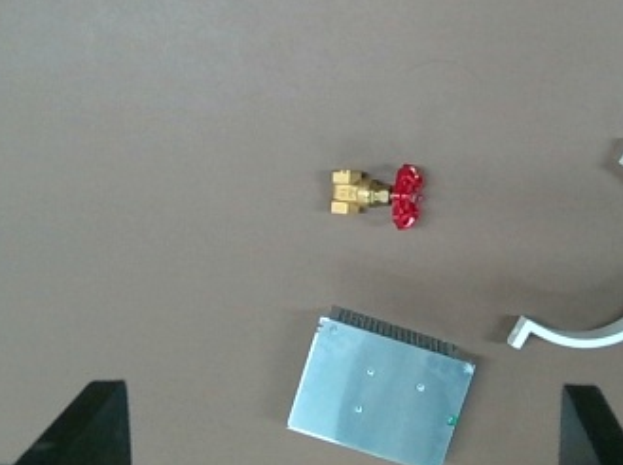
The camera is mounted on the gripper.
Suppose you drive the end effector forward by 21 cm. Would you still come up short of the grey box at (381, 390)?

Yes

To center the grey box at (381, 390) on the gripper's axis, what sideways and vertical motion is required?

Right by 0.2 cm / down by 16.9 cm

